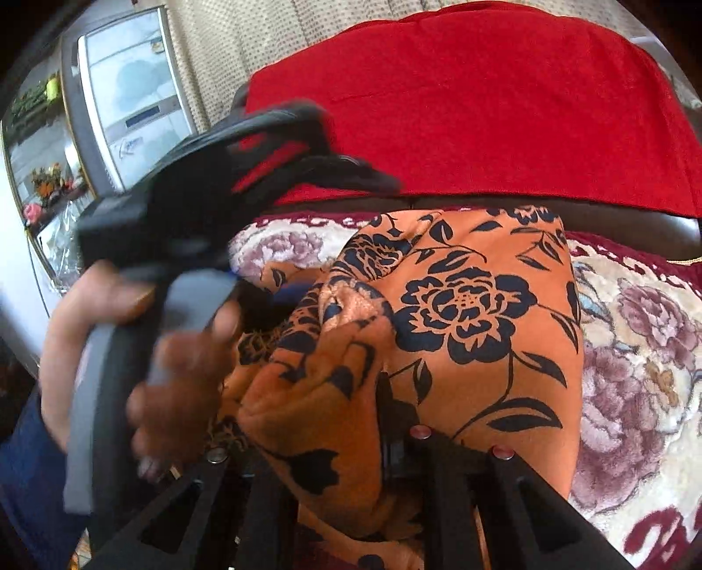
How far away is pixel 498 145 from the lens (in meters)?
0.388

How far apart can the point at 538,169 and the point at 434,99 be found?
257mm

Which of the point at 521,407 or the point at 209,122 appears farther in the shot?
the point at 209,122

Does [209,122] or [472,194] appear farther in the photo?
[209,122]

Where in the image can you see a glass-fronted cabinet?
(127, 97)

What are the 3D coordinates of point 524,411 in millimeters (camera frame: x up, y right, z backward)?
(-41, 66, -84)

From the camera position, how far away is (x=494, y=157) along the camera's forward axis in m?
0.399

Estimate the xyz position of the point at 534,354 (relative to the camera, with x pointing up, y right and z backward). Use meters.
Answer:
(-0.021, 0.079, -0.098)

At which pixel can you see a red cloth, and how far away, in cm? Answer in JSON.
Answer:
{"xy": [482, 108], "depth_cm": 37.9}

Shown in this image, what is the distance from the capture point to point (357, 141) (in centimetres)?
53.4

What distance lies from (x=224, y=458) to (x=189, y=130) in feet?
5.074

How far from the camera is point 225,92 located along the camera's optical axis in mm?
869

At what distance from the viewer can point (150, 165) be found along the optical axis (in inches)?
34.56

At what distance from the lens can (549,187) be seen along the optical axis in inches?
14.00

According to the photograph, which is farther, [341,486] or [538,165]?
[538,165]

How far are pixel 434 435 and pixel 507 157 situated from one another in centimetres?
51.2

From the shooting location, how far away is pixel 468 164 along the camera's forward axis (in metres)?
0.430

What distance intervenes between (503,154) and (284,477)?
1.804 ft

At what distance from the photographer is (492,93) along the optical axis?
355 mm
